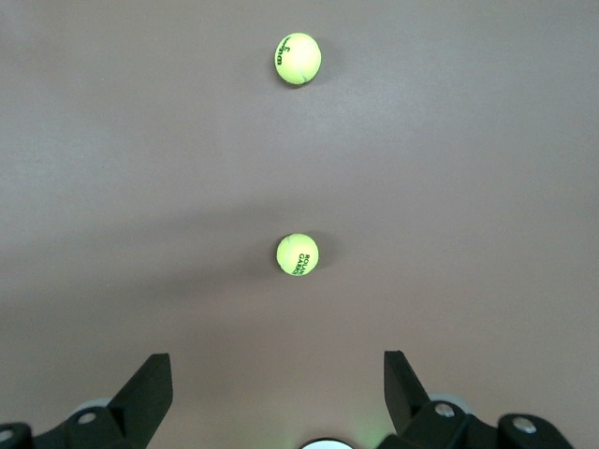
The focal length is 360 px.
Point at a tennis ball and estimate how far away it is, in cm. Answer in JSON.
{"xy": [298, 51], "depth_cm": 50.7}
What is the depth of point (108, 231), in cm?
62.2
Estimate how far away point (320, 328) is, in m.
0.662
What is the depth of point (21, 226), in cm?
61.9
